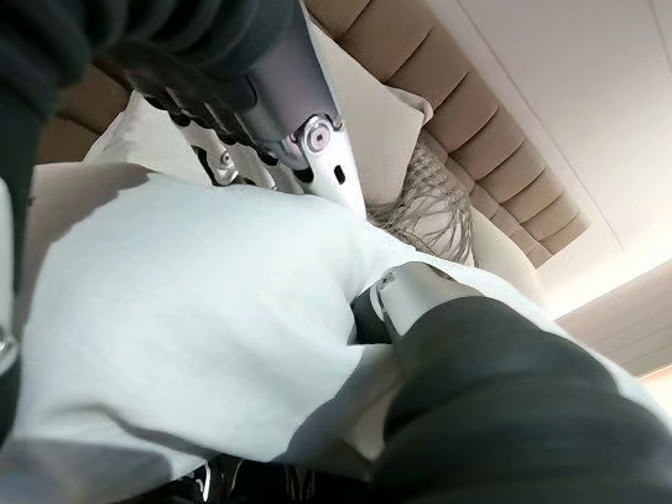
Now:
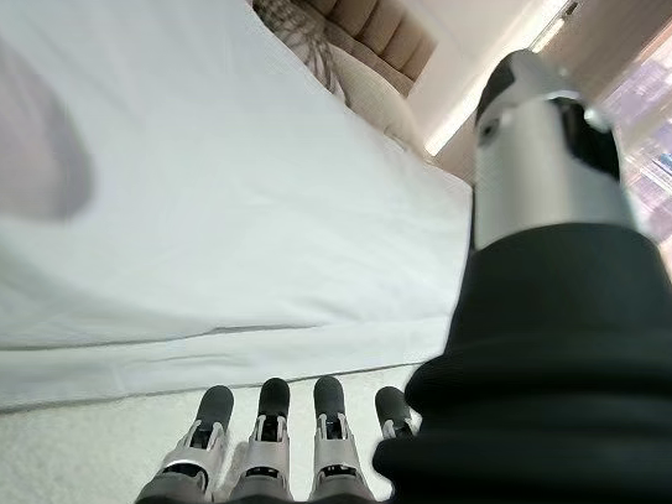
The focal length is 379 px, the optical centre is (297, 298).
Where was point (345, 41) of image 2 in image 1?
[489, 206]
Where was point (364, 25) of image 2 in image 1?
[515, 194]
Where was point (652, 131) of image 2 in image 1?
out of view
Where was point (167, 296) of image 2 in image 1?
out of view
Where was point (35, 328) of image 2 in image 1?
out of view
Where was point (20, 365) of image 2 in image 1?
out of view
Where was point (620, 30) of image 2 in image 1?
out of view
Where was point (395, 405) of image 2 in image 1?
on the gripper
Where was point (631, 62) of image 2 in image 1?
out of view
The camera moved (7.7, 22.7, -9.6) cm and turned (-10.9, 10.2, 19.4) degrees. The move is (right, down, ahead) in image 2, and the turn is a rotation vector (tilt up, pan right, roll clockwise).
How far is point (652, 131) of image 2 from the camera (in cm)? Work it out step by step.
Match in image 1: out of view, so can't triangulate
Depth ≈ 214.2 cm
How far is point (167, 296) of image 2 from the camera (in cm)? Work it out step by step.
Match in image 1: out of view, so can't triangulate
Depth ≈ 26.1 cm
